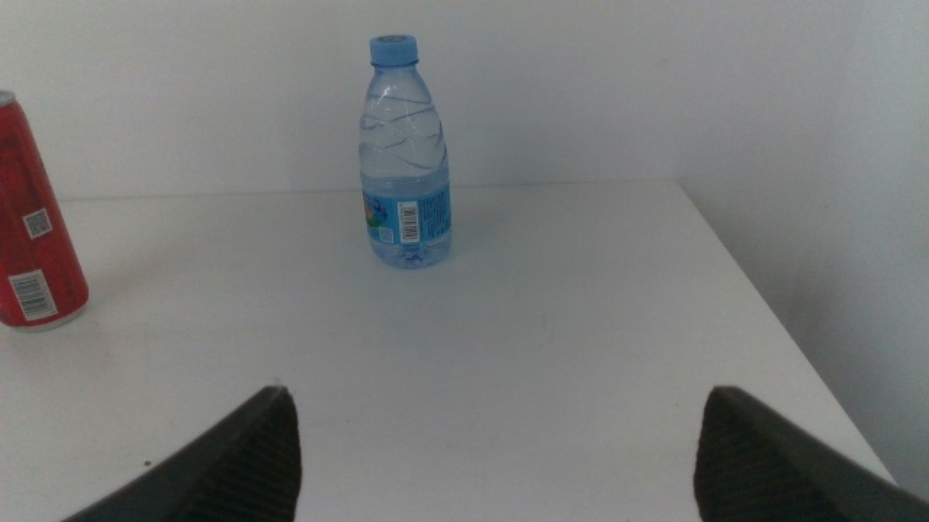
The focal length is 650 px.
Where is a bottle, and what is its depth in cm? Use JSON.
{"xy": [401, 150], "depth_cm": 46.2}
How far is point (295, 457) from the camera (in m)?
0.116
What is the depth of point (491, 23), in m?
0.564
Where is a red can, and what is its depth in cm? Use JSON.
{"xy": [44, 284], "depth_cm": 43.5}
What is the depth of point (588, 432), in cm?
34.7
